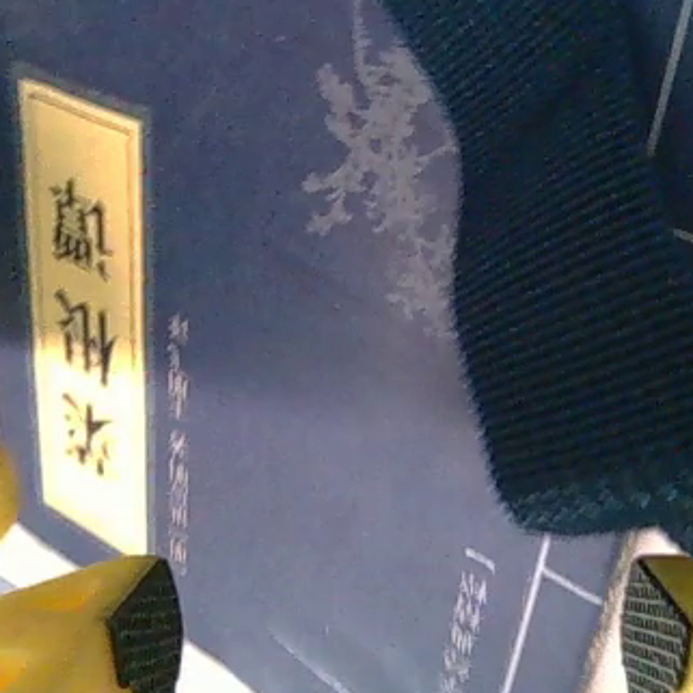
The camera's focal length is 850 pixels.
* **wrist frame vert delta from the gripper axis to the dark bag strap near column 571, row 268:** Up by 3.8 cm
* **the dark bag strap near column 571, row 268 offset left or right of the gripper:** Right by 1.6 cm
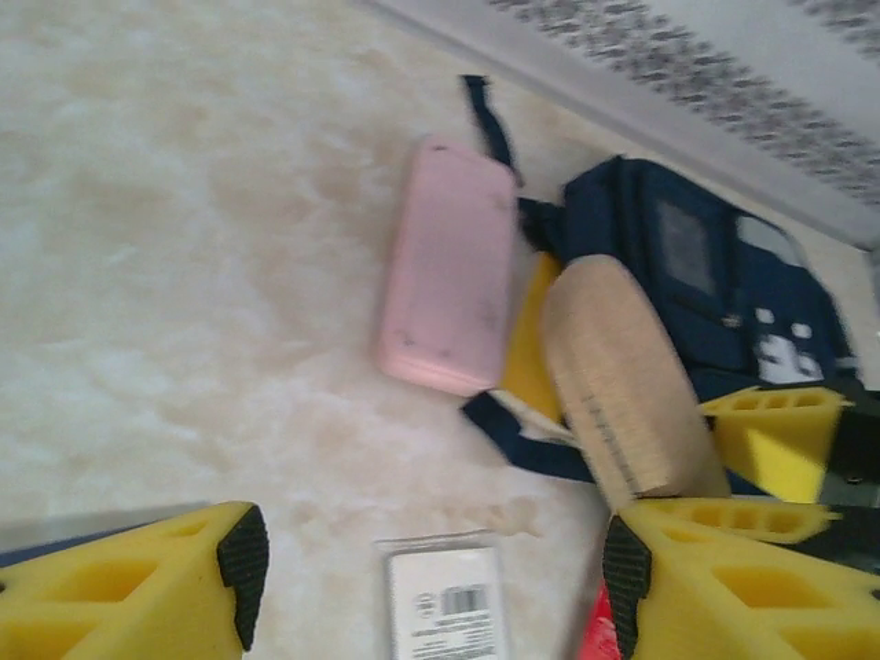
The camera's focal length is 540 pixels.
* **wrist frame vert delta from the gripper axis to the white packet near column 443, row 605:** Down by 21.9 cm
* **the white packet near column 443, row 605 offset left or right of the gripper:** Right by 0.6 cm
